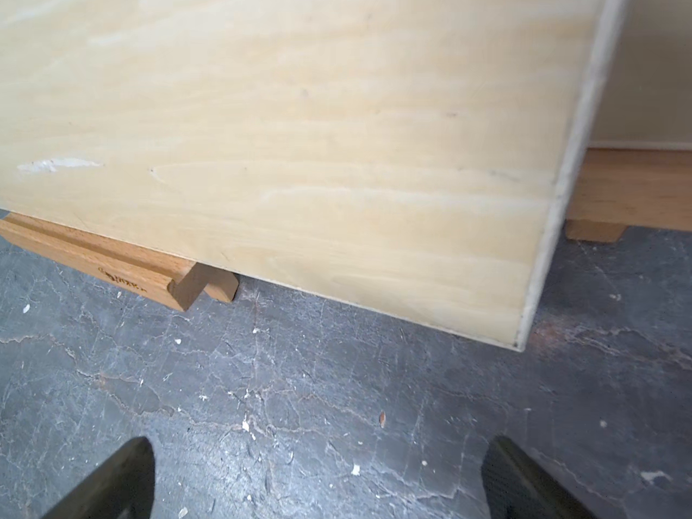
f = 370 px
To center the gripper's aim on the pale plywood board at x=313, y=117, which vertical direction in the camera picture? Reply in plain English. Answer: For the fingers to point right at the pale plywood board at x=313, y=117, the wrist-cam view says move up.
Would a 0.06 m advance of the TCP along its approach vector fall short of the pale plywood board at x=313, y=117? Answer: no
